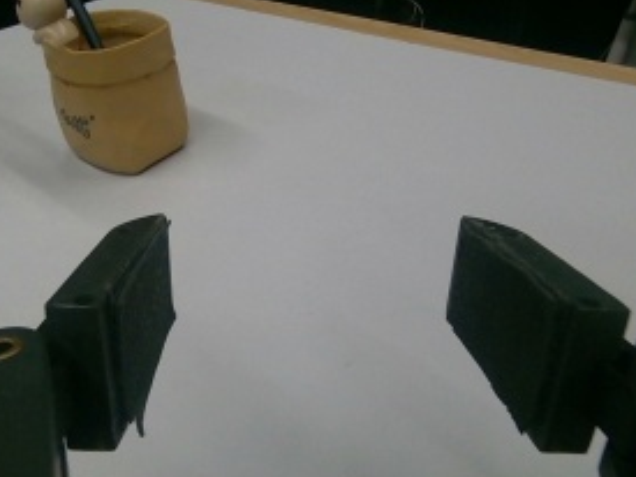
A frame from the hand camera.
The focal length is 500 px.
Check whether the distance from the camera to the bear at x=45, y=10 exceeds 100 millimeters.
=> yes
Work out how far the pot at x=119, y=91 is from the camera's viewpoint. Roughly is fine. Reply in plain English.
=> It's roughly 266 millimeters from the lens.
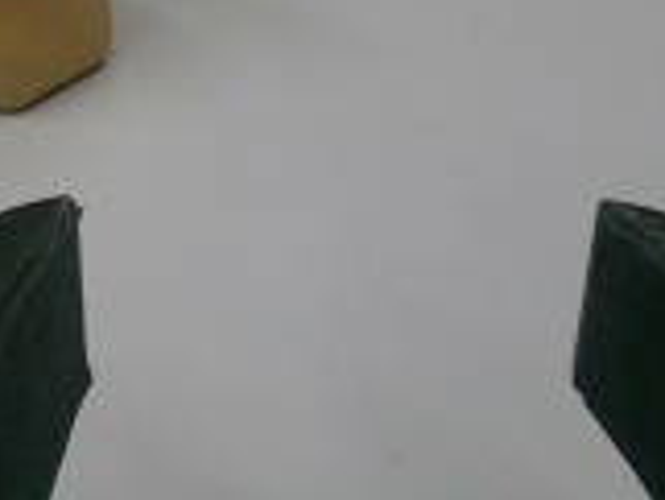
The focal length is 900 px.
Check whether the distance from the camera to the point at x=605, y=311 exceeds 50 millimeters.
=> yes
Work out how far the point at x=204, y=109 is from the camera's viewpoint. Roughly is fine. Reply in plain English.
=> It's roughly 300 millimeters from the lens.
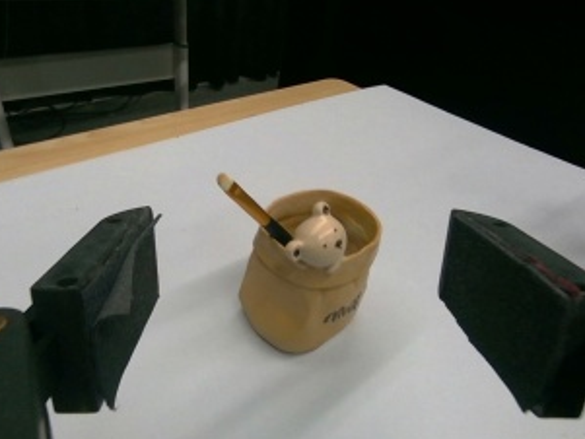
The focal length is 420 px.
Check whether the distance from the camera to the pencil at x=255, y=210 exceeds 490 millimeters.
=> no
Work out how far the pot at x=309, y=282 is from the camera's viewpoint. Roughly is fine. Reply in plain English.
=> It's roughly 237 millimeters from the lens.
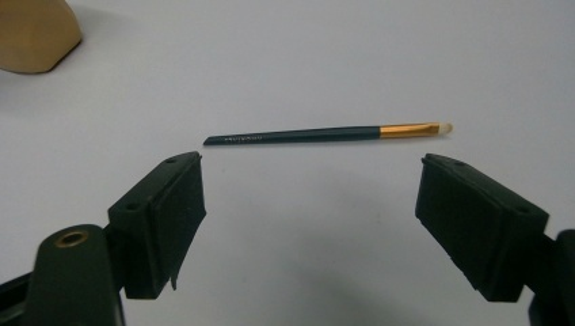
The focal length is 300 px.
Check whether the distance from the camera to the slim makeup brush at x=326, y=133 exceeds 340 millimeters.
=> no
Work out how far the point at x=102, y=242 is from the camera's viewpoint. Roughly is fine. Reply in plain English.
=> It's roughly 62 millimeters from the lens.
